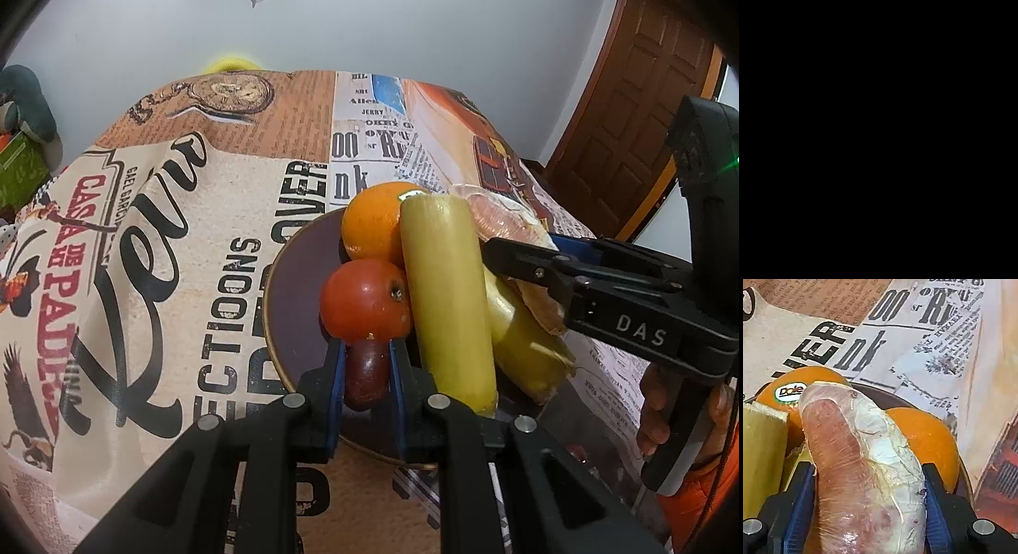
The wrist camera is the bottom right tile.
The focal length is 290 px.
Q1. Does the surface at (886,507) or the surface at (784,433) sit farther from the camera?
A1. the surface at (784,433)

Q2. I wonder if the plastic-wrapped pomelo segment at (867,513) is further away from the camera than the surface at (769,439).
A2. no

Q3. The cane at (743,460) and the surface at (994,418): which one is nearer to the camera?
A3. the cane at (743,460)

